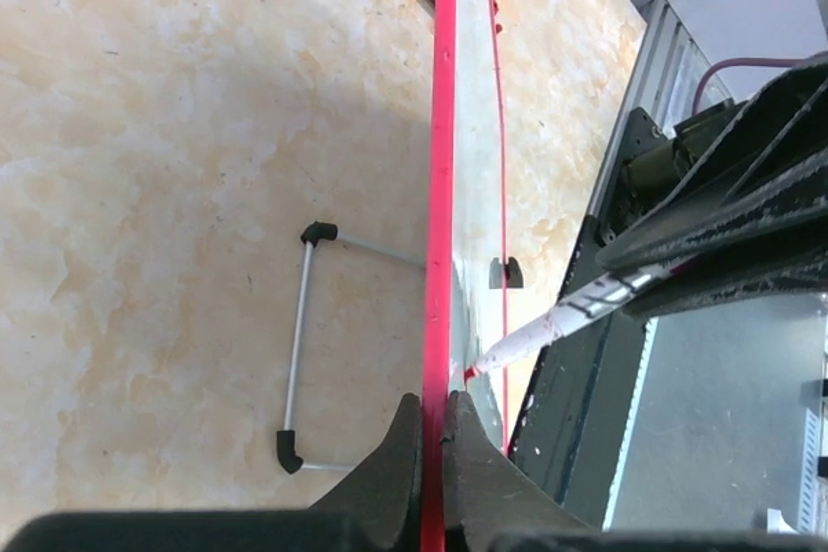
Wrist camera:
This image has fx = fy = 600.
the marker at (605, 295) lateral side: right
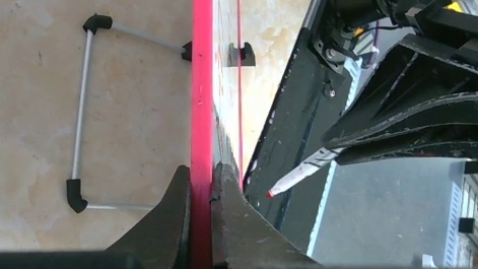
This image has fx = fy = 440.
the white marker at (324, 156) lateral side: right
